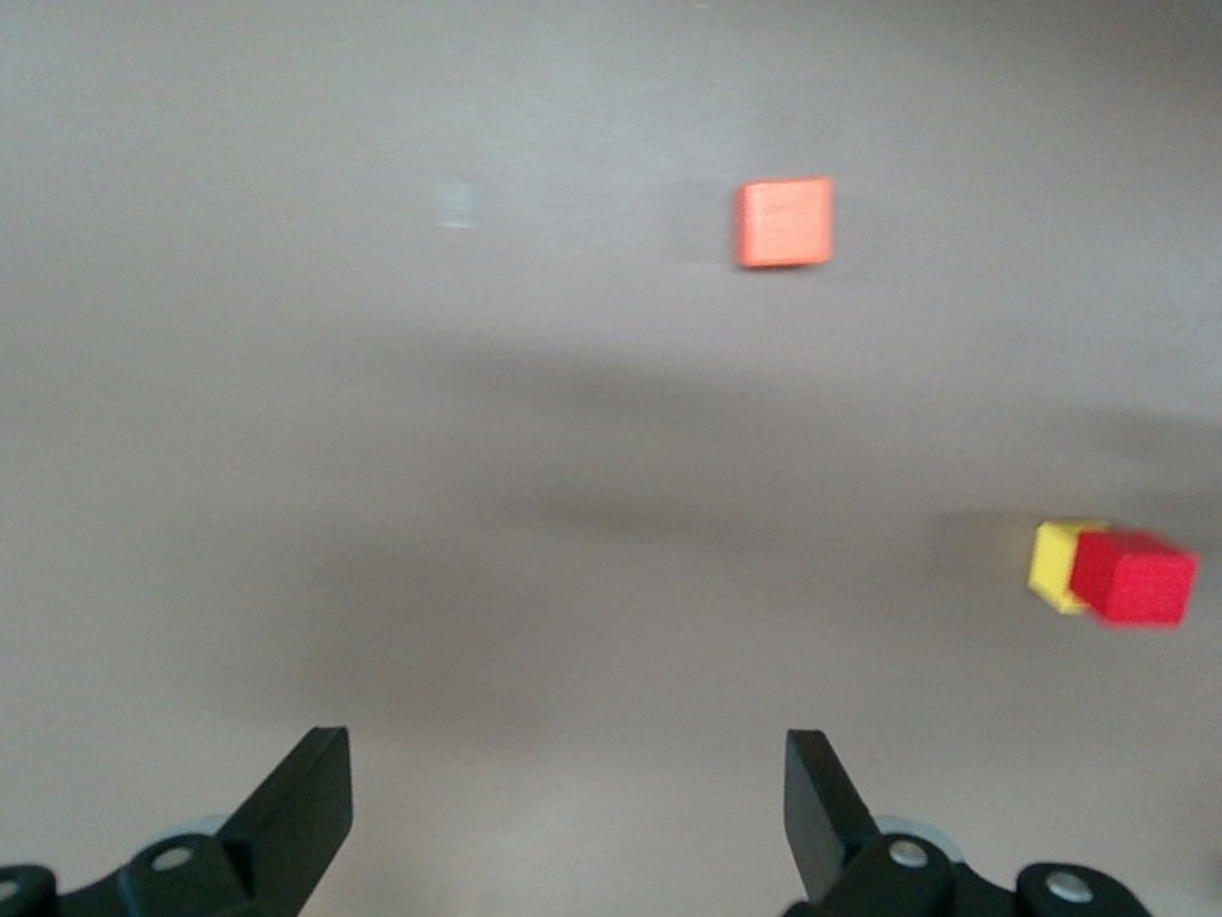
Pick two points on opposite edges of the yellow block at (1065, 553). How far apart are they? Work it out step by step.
Physical size: about 6.5 cm
Endpoints: (1051, 605), (1075, 520)
Apparent size = sqrt((1075 - 1051)^2 + (605 - 520)^2) = 88 px
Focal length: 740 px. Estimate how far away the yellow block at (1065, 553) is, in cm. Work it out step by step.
Distance from the camera = focal length * physical size / apparent size = 740 * 6.5 / 88 = 54.7 cm
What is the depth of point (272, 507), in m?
0.56
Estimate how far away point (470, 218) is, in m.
0.49
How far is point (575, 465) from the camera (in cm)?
54.4
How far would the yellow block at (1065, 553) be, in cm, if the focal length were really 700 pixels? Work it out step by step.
Distance from the camera = focal length * physical size / apparent size = 700 * 6.5 / 88 = 51.7 cm
